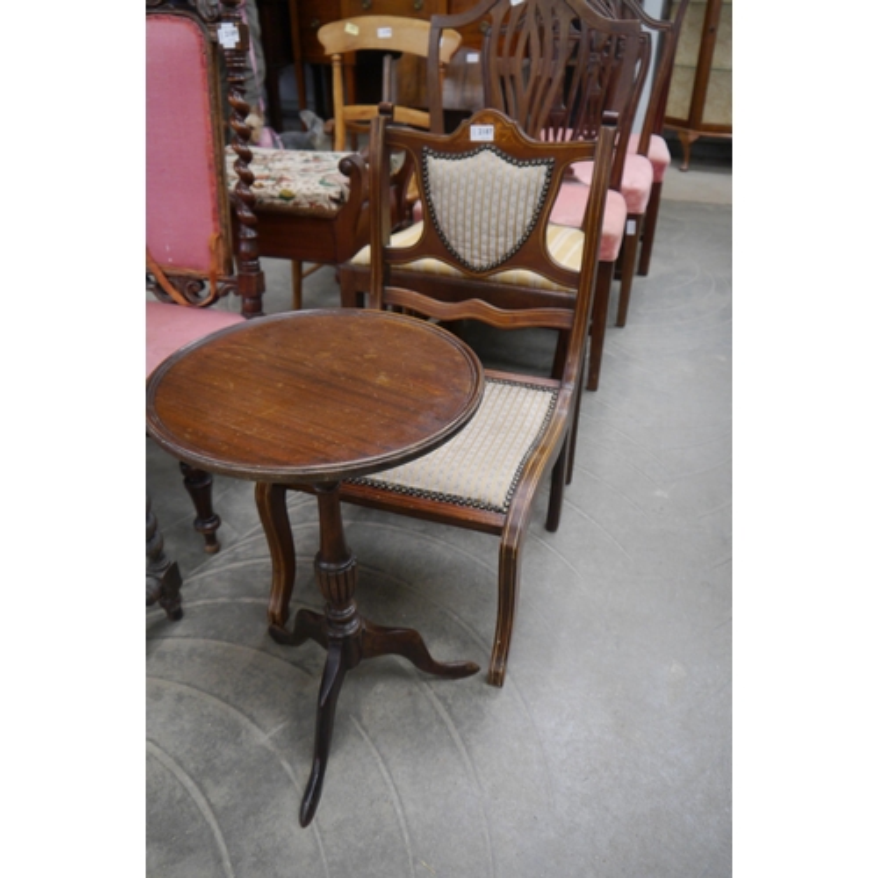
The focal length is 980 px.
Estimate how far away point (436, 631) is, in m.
1.77
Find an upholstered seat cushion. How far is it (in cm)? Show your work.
Pixel: (513, 276)
Endpoints: (353, 257), (582, 259)
Apparent size = √((582 − 353)² + (259 − 257)²) = 229 px
Actual size ≈ 49.3 cm
Distance from the camera = focal length × actual size / apparent size = 980 × 49.3 / 229 = 211.0 cm
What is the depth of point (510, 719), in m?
1.61
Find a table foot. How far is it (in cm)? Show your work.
Pixel: (323, 727)
Endpoints: (304, 826), (339, 641)
Apparent size = √((339 − 304)² + (826 − 641)²) = 188 px
Actual size ≈ 29.5 cm
Distance from the camera = focal length × actual size / apparent size = 980 × 29.5 / 188 = 153.8 cm
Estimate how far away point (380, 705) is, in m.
1.63
